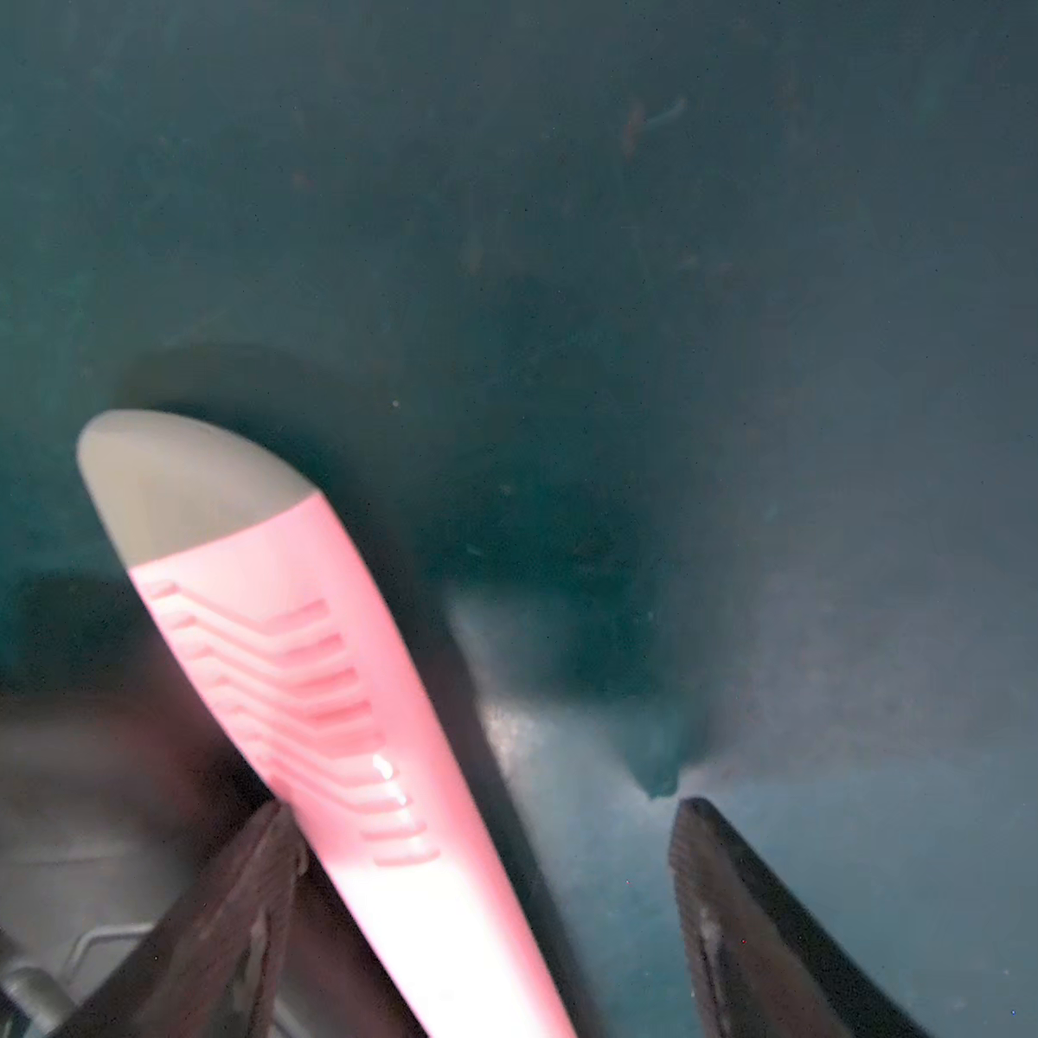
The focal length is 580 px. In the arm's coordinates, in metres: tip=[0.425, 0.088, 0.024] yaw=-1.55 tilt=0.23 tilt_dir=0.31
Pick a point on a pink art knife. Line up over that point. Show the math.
Pink art knife: at (290, 656)
Spot straight below the gripper: (467, 844)
Gap right in the picture ≈ -0.024 m
Gap up in the picture ≈ 0.034 m
Picture right, in the arm's axes = (cos(yaw), sin(yaw)) = (cos(-1.55), sin(-1.55)) = (0.021, -1.000)
Picture up, in the arm's axes = (-sin(yaw), cos(yaw)) = (1.000, 0.021)
Move = gap right × picture right + gap up × picture up = -0.024 × (0.021, -1.000) + 0.034 × (1.000, 0.021) = (0.033, 0.025) m
Target = tip + move = (0.425, 0.088) + (0.033, 0.025) = (0.458, 0.113) m
Length of the move = √(0.033² + 0.025²) = 0.041 m
Already lined up (within 0.02 m)? 0.041 ≥ 0.02, so no
